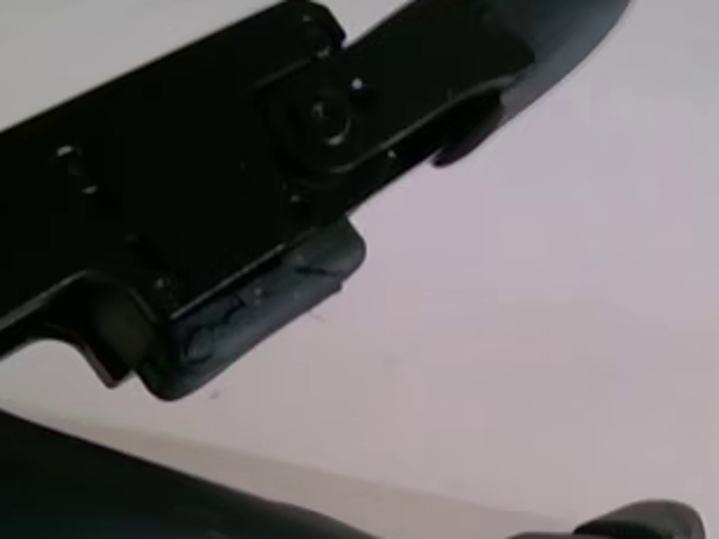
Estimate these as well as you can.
In camera coordinates, pixel (x=454, y=374) has a depth of 46 cm.
Pixel (x=624, y=274) sits 38 cm from the camera.
Going straight from pixel (x=491, y=383) to pixel (x=454, y=374) covers 2 cm.
Pixel (x=687, y=442) appears at a camera distance of 48 cm.
